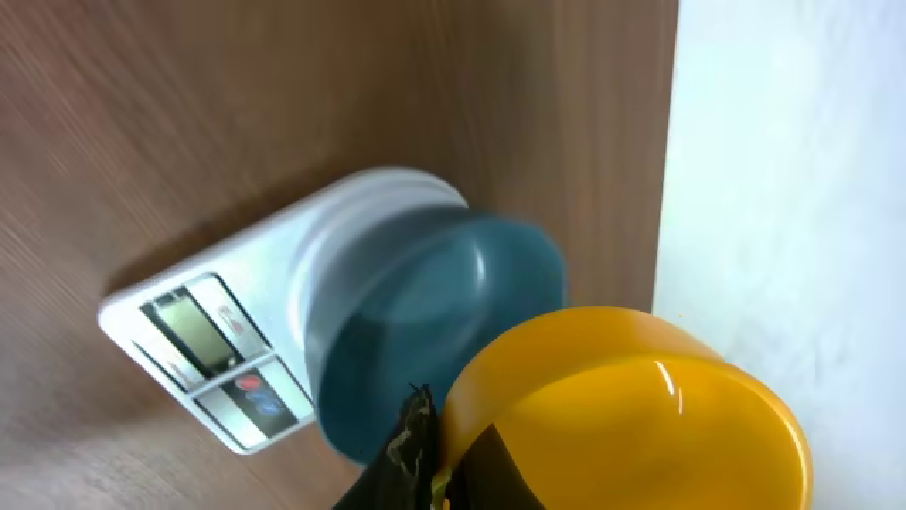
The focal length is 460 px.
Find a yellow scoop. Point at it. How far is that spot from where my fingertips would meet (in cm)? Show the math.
Where the fingertips would meet: pixel (449, 418), depth ~ 9.5 cm
Yellow scoop: pixel (640, 427), depth ~ 10.0 cm
Forward = object depth - fingertip depth = 10.0 - 9.5 = 0.5 cm
Right of the fingertips ~ 4.2 cm
Down from the fingertips ~ 0.4 cm
Distance = sqrt(forward**2 + right**2 + down**2) = sqrt(0.5**2 + 4.2**2 + 0.4**2) = 4.2 cm
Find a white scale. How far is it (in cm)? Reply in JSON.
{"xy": [208, 323], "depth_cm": 26.0}
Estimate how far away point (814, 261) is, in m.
0.42
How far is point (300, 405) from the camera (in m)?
0.32
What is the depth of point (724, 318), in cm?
54.6
